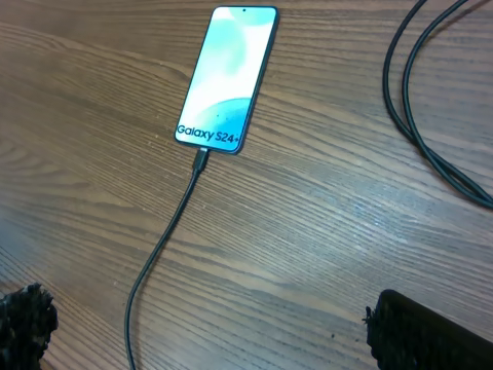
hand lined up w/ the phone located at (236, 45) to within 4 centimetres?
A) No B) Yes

A) No

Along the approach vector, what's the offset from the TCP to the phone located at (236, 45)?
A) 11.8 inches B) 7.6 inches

A) 11.8 inches

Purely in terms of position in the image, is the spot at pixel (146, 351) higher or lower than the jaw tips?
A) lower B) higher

A) lower

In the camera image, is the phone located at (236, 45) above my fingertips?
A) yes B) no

A) yes

